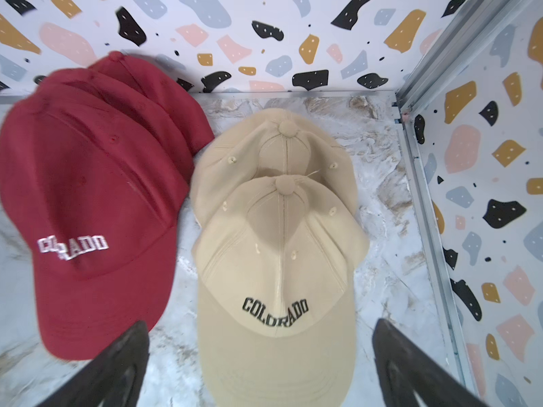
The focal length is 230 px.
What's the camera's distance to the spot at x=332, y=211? Depth: 8.2 inches.
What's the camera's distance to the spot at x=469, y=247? Depth: 12.5 inches.
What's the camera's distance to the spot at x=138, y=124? Depth: 9.1 inches.
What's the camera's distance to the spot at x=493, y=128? Depth: 11.2 inches.
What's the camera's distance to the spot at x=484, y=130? Depth: 11.6 inches.
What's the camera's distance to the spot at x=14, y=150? Depth: 7.3 inches.
